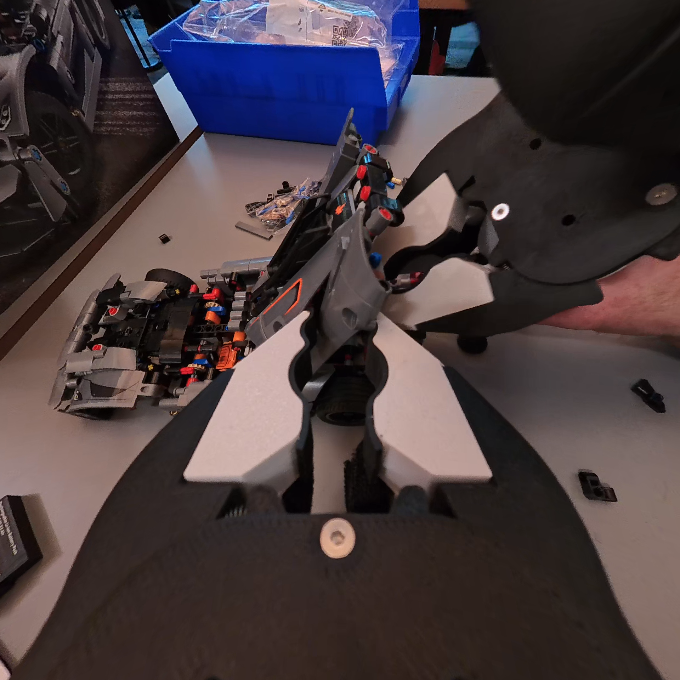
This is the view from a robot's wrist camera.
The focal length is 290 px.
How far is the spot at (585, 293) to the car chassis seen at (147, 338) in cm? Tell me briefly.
About 25.6 cm apart.
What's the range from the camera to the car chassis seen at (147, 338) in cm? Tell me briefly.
Approximately 21.3 cm.
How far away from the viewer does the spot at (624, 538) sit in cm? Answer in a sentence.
That's 17.1 cm.
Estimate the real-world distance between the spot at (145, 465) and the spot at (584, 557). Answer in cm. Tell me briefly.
roughly 8.9 cm
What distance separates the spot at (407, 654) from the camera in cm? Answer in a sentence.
It's roughly 3.8 cm from the lens.
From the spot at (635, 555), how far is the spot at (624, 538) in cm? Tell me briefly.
approx 0.9 cm
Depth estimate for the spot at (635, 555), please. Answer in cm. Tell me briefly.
Approximately 16.7 cm.
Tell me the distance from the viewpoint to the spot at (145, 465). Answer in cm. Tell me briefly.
Depth: 6.5 cm.
